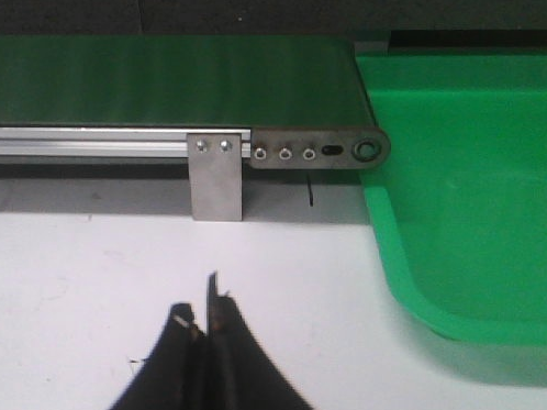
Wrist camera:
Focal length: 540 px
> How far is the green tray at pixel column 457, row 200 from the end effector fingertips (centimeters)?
30.7 centimetres.
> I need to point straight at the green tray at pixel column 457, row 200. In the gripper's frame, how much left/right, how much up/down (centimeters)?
17.3 centimetres right and 6.2 centimetres down.
